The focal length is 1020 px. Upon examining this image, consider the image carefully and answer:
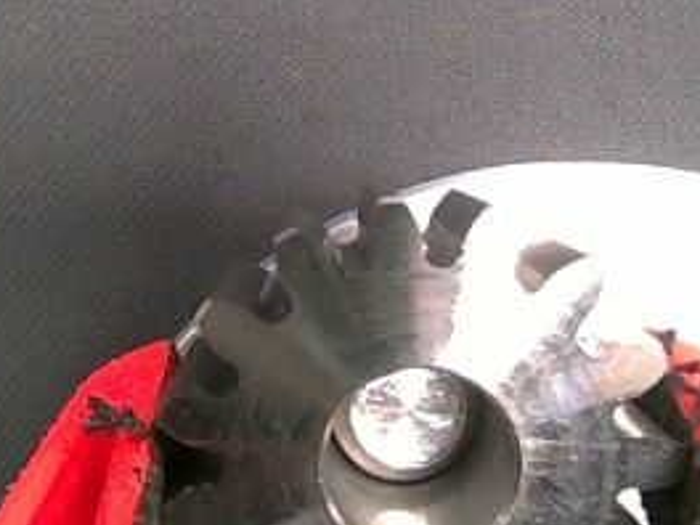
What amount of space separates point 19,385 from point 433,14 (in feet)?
0.22

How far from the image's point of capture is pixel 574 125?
0.412 ft

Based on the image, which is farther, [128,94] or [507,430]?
[128,94]

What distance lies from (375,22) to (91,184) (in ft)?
0.13

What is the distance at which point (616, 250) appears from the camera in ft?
0.40

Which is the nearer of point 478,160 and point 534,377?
point 534,377

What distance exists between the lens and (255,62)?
121 mm

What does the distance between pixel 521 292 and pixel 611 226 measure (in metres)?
0.04

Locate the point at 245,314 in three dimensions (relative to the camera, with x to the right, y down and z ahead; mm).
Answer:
(-8, 4, 82)

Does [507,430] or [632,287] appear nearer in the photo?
[507,430]

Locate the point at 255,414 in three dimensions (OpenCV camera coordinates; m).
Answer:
(-0.007, 0.012, 0.082)

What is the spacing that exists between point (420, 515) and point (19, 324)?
6.3 centimetres

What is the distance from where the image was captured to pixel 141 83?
0.397 ft

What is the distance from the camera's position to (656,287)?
4.83 inches

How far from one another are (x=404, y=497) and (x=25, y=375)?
61 millimetres

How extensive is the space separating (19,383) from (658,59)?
88 mm

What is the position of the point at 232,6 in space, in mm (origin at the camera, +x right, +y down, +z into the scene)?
(-14, -31, 120)

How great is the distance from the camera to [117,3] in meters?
0.12

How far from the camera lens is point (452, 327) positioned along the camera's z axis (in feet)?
0.26

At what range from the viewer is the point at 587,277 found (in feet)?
0.27

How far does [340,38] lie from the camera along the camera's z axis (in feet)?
0.40
